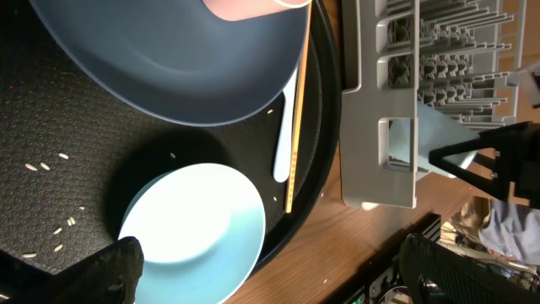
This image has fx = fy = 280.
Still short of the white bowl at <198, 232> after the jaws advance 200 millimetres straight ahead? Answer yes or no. no
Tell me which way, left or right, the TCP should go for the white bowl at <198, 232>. left
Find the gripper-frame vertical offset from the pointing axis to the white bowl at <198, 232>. down: 105 millimetres
